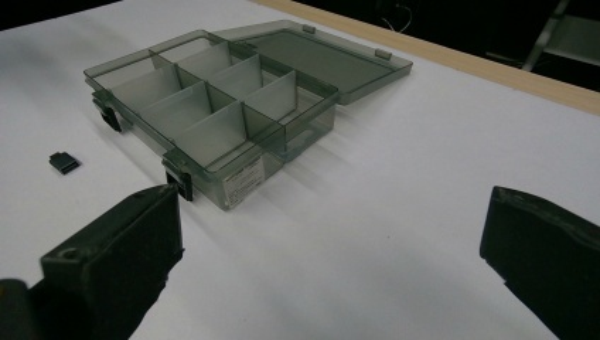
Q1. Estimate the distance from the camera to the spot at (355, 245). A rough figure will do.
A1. Approximately 20cm

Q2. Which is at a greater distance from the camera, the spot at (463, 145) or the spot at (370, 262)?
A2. The spot at (463, 145)

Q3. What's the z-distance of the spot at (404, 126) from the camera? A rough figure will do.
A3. Approximately 28cm

